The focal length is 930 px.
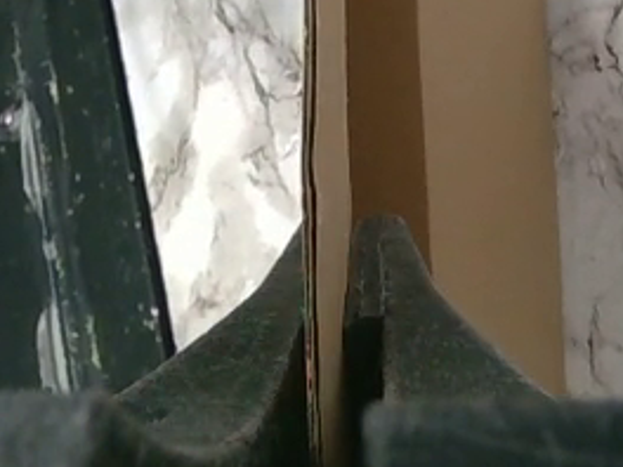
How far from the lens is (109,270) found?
475mm

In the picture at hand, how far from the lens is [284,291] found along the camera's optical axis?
0.11 m

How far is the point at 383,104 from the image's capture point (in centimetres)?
21.4

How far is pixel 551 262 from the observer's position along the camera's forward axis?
325 mm

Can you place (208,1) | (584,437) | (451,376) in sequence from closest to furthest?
(584,437), (451,376), (208,1)

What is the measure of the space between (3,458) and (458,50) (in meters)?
0.22

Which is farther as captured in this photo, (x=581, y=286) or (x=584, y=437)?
(x=581, y=286)

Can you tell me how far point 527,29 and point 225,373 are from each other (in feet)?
0.83

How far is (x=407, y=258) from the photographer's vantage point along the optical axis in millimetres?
120

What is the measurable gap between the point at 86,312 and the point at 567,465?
465mm

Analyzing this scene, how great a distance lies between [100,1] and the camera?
498mm

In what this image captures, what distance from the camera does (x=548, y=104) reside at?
0.34m

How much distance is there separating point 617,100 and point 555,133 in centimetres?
2.6

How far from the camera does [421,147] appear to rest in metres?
0.22

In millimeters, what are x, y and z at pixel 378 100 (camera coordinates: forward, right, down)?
(214, 16, -31)

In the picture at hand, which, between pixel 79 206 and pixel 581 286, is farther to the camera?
pixel 79 206

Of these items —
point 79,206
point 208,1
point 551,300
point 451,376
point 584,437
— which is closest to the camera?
point 584,437

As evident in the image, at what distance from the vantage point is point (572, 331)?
1.098ft

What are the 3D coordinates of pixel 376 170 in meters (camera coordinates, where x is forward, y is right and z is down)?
(0.212, 0.015, -0.014)

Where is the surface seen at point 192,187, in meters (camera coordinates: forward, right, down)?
(0.447, -0.056, -0.023)

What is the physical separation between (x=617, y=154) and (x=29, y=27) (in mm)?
345

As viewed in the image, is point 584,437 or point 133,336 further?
point 133,336

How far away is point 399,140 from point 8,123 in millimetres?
365
